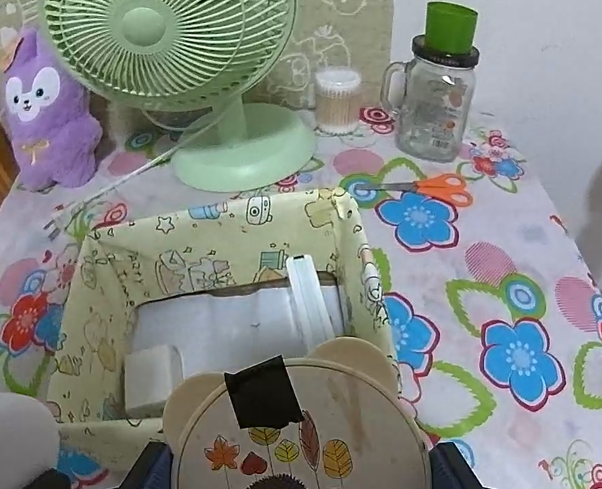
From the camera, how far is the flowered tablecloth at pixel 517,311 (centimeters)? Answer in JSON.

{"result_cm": 33.4}

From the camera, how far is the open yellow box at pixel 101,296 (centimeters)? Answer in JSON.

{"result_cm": 27.7}

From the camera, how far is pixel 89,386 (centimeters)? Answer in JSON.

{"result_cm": 23.1}

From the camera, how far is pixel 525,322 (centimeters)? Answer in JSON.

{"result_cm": 32.6}

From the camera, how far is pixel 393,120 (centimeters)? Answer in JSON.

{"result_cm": 54.8}

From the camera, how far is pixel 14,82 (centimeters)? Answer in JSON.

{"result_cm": 41.2}

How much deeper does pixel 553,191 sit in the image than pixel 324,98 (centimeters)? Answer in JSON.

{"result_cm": 21.4}

